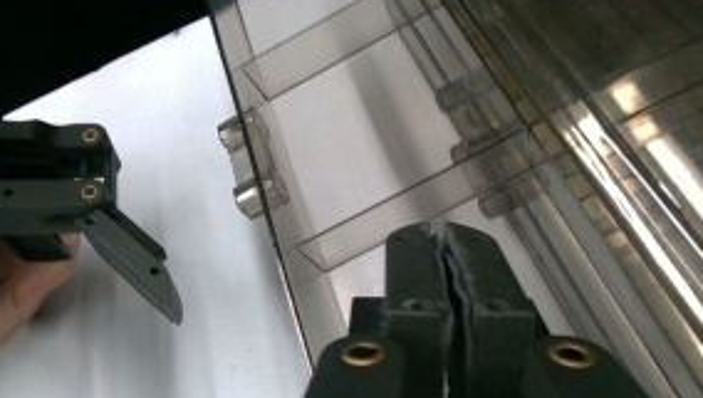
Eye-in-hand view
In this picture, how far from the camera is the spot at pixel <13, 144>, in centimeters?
approx. 18.1 cm
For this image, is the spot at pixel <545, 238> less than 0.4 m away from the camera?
yes
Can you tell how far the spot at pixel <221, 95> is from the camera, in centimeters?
approx. 30.7 cm
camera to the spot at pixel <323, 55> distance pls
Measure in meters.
approx. 0.184 m
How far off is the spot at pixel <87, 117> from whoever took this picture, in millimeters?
approx. 336 mm
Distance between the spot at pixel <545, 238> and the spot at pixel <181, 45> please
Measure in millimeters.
approx. 248 mm
